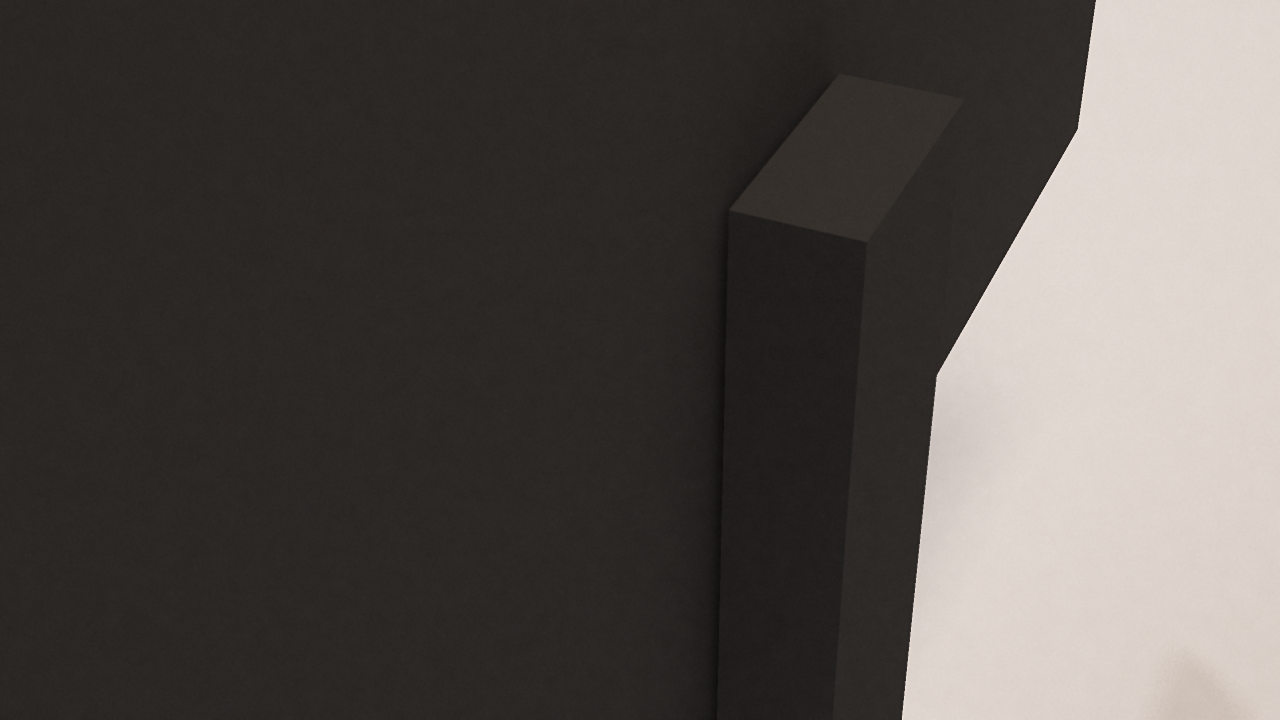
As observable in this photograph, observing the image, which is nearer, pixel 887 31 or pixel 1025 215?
pixel 887 31

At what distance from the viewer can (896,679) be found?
44.5 centimetres

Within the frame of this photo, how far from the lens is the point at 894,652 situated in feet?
1.43

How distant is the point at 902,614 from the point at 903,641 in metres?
0.01

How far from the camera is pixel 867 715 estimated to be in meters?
0.42

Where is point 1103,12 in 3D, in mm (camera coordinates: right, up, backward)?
(244, 183, -1030)

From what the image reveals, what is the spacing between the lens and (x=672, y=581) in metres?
0.36

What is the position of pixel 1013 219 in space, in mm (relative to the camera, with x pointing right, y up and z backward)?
(111, 42, -580)

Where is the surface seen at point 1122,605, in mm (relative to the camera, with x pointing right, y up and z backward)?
(163, -83, -661)

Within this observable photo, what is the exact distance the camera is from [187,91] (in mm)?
186

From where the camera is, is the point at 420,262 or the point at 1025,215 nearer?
the point at 420,262

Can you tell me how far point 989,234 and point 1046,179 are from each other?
0.233 ft

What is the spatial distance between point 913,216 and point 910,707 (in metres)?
0.31

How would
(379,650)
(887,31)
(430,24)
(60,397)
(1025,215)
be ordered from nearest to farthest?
(60,397) → (430,24) → (379,650) → (887,31) → (1025,215)

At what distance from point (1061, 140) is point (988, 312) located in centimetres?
18.9

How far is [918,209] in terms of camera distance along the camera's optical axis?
354 mm

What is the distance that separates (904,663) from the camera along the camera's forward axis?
449 millimetres

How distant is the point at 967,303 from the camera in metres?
0.55

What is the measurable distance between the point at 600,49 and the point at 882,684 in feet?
0.67

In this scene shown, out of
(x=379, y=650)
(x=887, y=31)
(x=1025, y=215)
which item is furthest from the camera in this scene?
(x=1025, y=215)

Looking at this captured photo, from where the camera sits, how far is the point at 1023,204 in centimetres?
58.9

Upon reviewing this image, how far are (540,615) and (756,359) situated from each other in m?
0.07

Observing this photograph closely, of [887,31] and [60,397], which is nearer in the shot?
[60,397]
